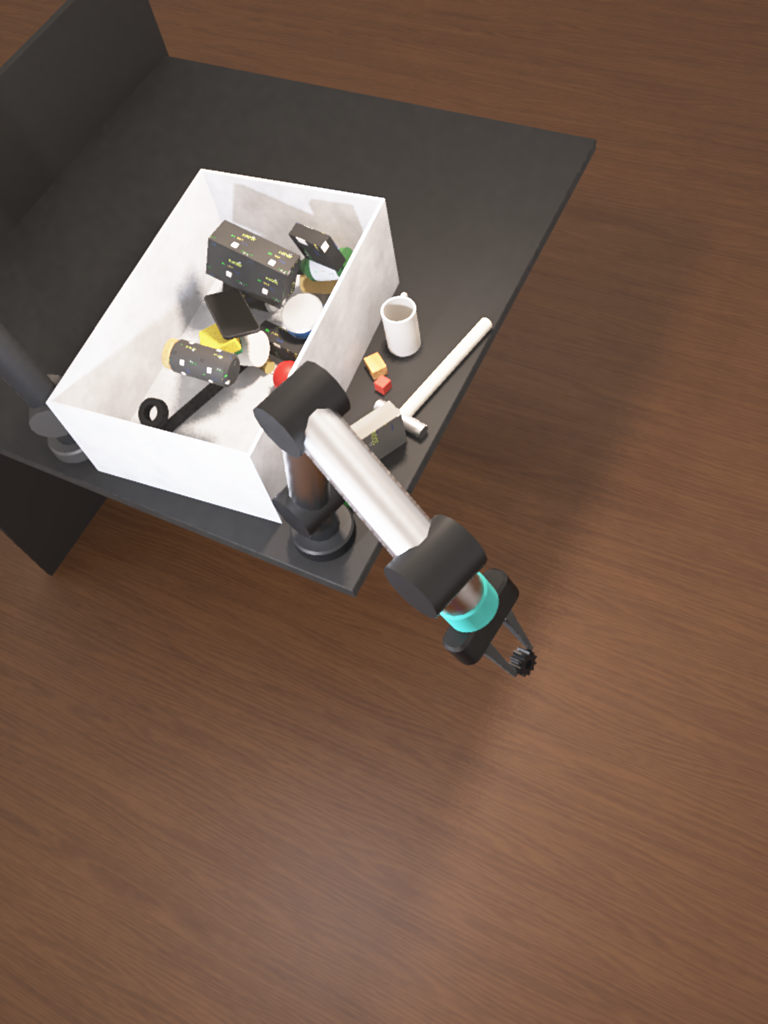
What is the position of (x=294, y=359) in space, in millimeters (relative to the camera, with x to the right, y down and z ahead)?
(-177, -301, 1771)

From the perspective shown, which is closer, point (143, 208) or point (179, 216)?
point (179, 216)

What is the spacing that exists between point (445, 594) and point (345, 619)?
143.4cm

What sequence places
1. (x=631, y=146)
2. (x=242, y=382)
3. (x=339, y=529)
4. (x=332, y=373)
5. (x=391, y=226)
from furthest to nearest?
(x=631, y=146), (x=391, y=226), (x=242, y=382), (x=332, y=373), (x=339, y=529)

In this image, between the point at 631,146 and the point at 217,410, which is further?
the point at 631,146

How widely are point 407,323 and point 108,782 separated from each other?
1462mm

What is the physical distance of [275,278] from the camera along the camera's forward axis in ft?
5.515

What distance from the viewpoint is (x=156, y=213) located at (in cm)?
208.8

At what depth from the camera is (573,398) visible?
2.739 meters

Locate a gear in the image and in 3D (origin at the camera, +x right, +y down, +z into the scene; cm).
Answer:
[523, 661], at (19.9, 21.3, 128.2)

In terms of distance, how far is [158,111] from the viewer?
7.478 feet

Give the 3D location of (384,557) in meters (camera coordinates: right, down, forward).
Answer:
(0.001, 0.130, 2.560)

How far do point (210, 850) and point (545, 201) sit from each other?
1720mm

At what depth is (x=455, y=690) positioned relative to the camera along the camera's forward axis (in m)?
2.338

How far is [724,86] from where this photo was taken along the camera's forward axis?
3334 mm

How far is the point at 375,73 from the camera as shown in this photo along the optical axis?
3664mm

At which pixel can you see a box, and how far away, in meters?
(317, 246), 1.659 meters

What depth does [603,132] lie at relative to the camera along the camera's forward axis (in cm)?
330.3

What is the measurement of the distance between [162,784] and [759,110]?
3.038 metres
